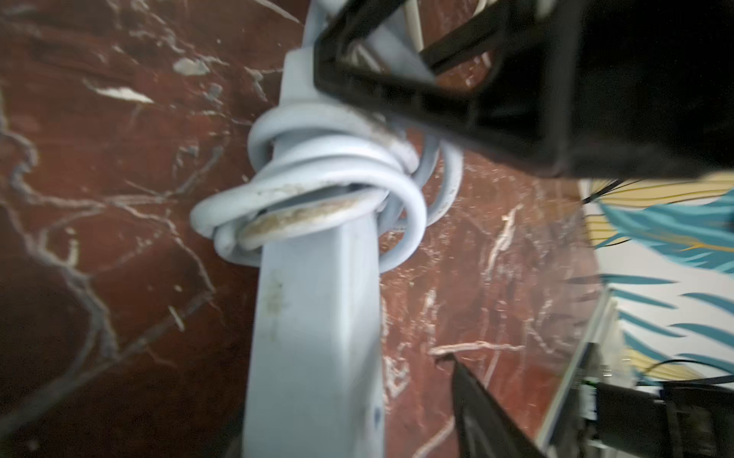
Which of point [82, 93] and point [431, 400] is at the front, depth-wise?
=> point [82, 93]
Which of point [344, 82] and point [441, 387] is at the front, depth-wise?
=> point [344, 82]
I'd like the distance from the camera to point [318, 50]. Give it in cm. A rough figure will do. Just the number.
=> 8
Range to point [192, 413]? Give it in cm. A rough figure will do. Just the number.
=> 9
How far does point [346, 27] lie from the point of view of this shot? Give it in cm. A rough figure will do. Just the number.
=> 8
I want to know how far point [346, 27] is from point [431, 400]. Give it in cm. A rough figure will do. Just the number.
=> 19
